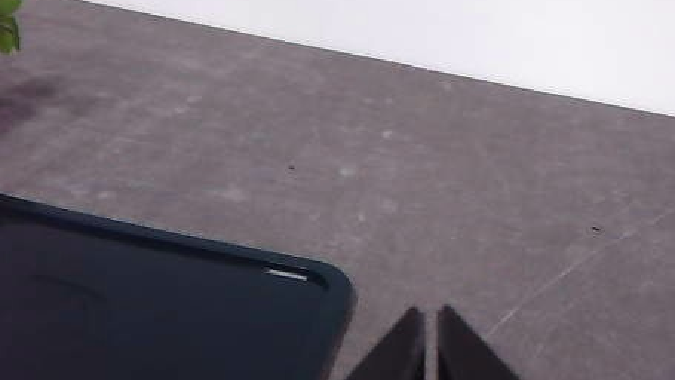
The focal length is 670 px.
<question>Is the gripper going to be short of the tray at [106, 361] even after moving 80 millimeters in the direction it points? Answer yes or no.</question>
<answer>yes</answer>
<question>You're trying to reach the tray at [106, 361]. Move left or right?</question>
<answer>Looks like left.</answer>
